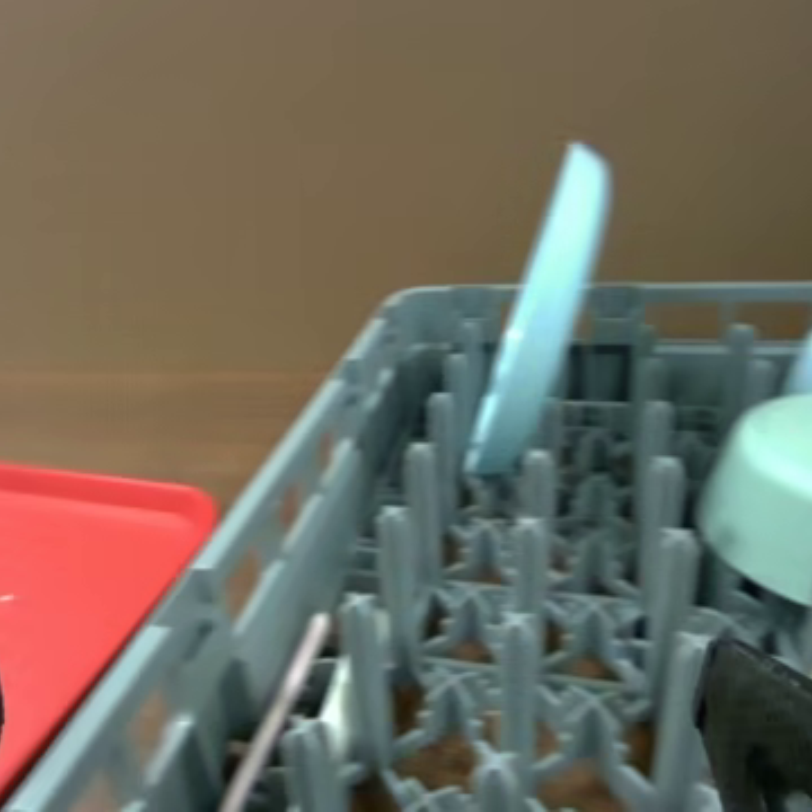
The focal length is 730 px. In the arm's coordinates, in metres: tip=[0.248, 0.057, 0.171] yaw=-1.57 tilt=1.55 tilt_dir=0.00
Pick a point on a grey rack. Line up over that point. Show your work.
Grey rack: at (528, 596)
Spot straight below the gripper: below the image
Error right in the image ~ 0.058 m
Error up in the image ~ 0.159 m
Image right, in the arm's axes = (cos(yaw), sin(yaw)) = (cos(-1.57), sin(-1.57)) = (0.001, -1.000)
Image up, in the arm's axes = (-sin(yaw), cos(yaw)) = (1.000, 0.001)
Move = error right * image right + error up * image up = 0.058 * (0.001, -1.000) + 0.159 * (1.000, 0.001) = (0.159, -0.058) m
Target = tip + move = (0.248, 0.057) + (0.159, -0.058) = (0.407, -0.001) m
Distance to move = sqrt(0.159**2 + (-0.058)**2) = 0.169 m
Lined up to begin with (within 0.02 m)? 0.169 >= 0.02, so no
